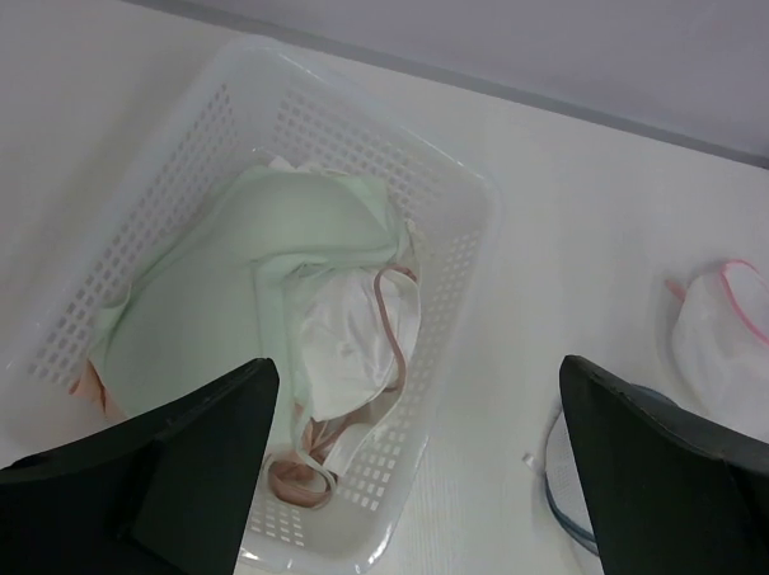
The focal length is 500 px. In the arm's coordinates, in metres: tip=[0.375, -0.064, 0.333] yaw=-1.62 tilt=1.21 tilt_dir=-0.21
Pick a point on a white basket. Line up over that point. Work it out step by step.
White basket: at (261, 102)
Going straight down, the gripper lands at: (296, 422)
Offset right in the picture: about -0.046 m
Offset up in the picture: about 0.267 m
Picture right, in the arm's axes = (cos(yaw), sin(yaw)) = (cos(-1.62), sin(-1.62)) = (-0.049, -0.999)
Picture up, in the arm's axes = (-sin(yaw), cos(yaw)) = (0.999, -0.049)
Move = offset right * picture right + offset up * picture up = -0.046 * (-0.049, -0.999) + 0.267 * (0.999, -0.049) = (0.269, 0.033) m
New position = tip + move = (0.375, -0.064) + (0.269, 0.033) = (0.644, -0.031) m
Length of the move = sqrt(0.269^2 + 0.033^2) = 0.271 m
Lined up before moving (within 0.02 m)? 0.271 >= 0.02, so no
